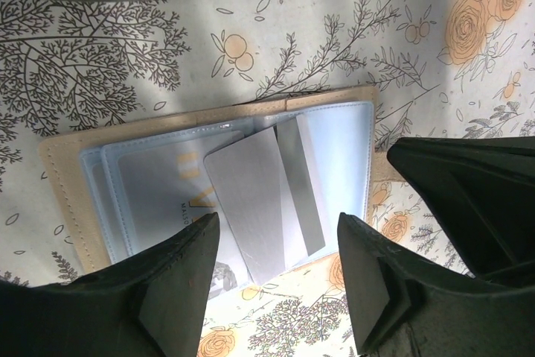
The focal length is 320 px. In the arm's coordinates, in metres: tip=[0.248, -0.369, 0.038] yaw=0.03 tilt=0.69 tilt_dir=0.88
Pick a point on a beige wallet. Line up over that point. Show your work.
Beige wallet: at (60, 147)
Spot straight below the gripper: (261, 205)
Gap right in the image: about -0.080 m
Gap up in the image: about 0.039 m
Image right, in the arm's axes = (cos(yaw), sin(yaw)) = (cos(0.03), sin(0.03)) = (1.000, 0.030)
Image up, in the arm's axes = (-sin(yaw), cos(yaw)) = (-0.030, 1.000)
Move = gap right * image right + gap up * image up = -0.080 * (1.000, 0.030) + 0.039 * (-0.030, 1.000) = (-0.081, 0.037) m
Goal = tip + move = (0.248, -0.369) + (-0.081, 0.037) = (0.167, -0.332) m
Length of the move = sqrt((-0.081)^2 + 0.037^2) = 0.089 m
Lined up already (within 0.02 m)? 0.089 >= 0.02, so no
